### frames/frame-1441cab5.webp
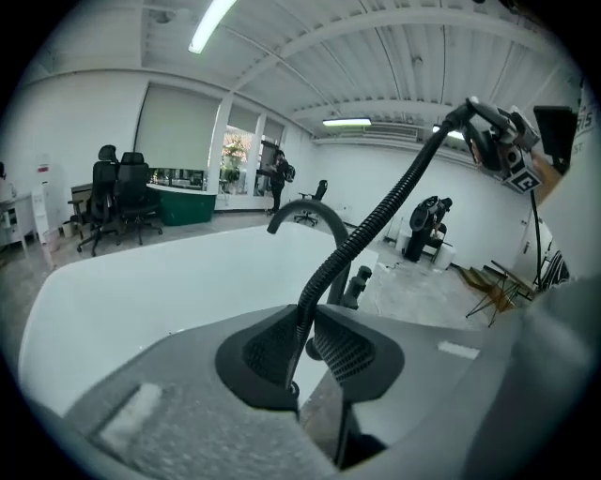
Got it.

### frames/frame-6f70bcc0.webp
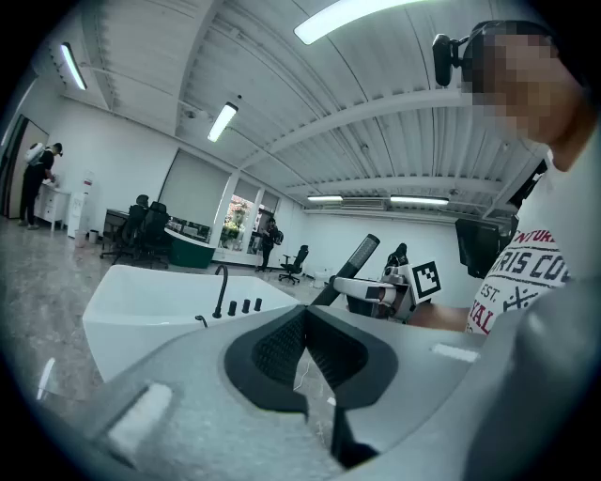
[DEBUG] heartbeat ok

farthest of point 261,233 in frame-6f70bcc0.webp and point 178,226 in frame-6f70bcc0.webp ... point 261,233 in frame-6f70bcc0.webp
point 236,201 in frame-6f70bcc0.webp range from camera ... 3.85 m
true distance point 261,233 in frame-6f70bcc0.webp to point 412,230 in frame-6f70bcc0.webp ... 4.50 m
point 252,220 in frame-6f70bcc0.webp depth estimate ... 4.22 m
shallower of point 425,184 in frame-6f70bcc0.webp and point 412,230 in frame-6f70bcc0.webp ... point 425,184 in frame-6f70bcc0.webp
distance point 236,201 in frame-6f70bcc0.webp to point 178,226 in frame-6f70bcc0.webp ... 1.75 m
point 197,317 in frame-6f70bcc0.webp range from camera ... 0.56 m
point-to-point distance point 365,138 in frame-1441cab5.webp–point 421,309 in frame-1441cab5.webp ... 3.90 m
